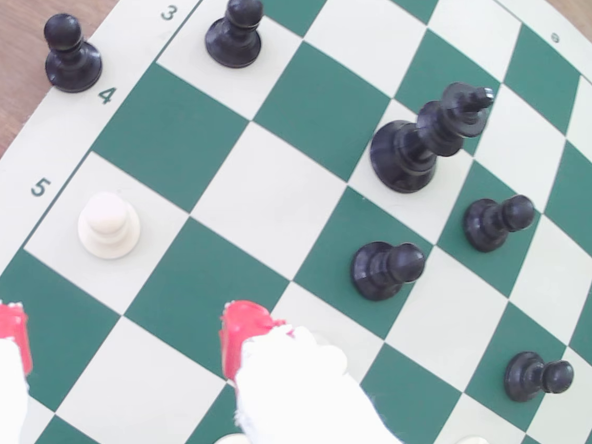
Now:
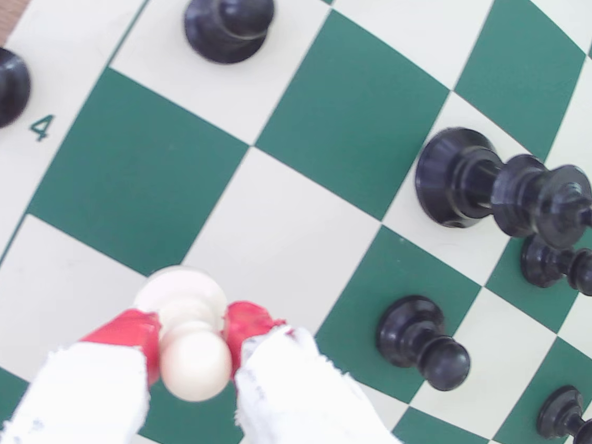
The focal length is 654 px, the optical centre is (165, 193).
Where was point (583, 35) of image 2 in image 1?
[497, 69]
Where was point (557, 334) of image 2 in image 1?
[508, 299]
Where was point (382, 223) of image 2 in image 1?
[347, 184]
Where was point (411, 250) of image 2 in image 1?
[371, 207]
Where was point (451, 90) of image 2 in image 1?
[392, 98]
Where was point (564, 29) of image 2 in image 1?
[480, 64]
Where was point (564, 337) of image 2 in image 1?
[515, 303]
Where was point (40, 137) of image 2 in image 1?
[105, 101]
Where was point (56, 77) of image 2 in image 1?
[119, 65]
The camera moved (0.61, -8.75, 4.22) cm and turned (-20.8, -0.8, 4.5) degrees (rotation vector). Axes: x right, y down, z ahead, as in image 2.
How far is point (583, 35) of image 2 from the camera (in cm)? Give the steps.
In image 1: (497, 69)
Lens distortion: too large to triangulate
Depth by eye ≈ 14.1 cm
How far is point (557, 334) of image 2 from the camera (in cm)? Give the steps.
In image 1: (508, 299)
Lens distortion: too large to triangulate
Depth by eye ≈ 15.4 cm
